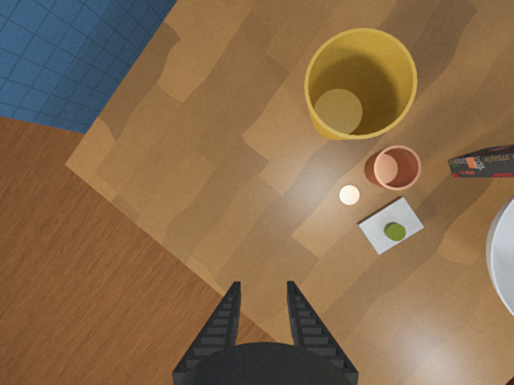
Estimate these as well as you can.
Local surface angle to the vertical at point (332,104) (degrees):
90
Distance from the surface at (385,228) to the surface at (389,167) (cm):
7.4
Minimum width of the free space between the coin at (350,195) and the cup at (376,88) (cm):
5.7
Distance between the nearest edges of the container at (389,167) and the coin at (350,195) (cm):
1.7
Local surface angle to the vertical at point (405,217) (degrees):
90
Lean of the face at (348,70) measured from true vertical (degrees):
7
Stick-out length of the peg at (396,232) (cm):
1.3
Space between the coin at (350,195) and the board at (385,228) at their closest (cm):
2.2
